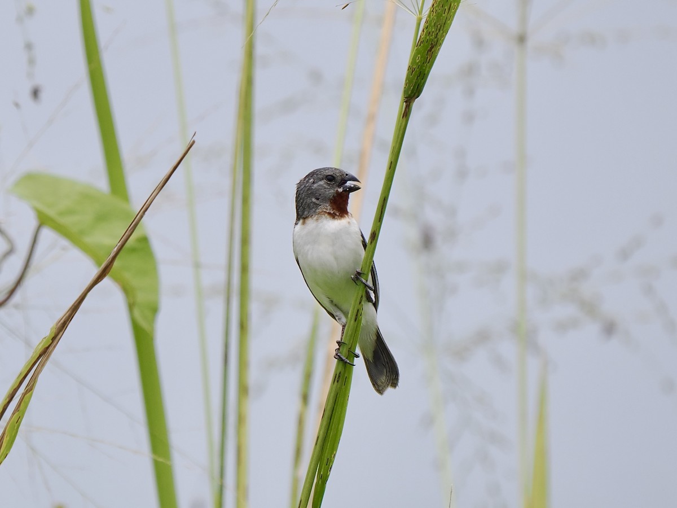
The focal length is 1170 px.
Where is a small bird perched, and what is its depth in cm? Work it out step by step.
Location: (339, 265)
Opposite edges: (311, 171), (382, 393)
Size in pixels = sqrt((382 - 311)^2 + (393 - 171)^2) = 233 px
Actual size ≈ 10.3 cm
Distance = focal length * actual size / size in pixels = 1170 * 10.3 / 233 = 51.7 cm
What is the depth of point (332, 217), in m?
0.520
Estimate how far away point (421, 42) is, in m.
0.315
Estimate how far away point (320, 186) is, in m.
0.525
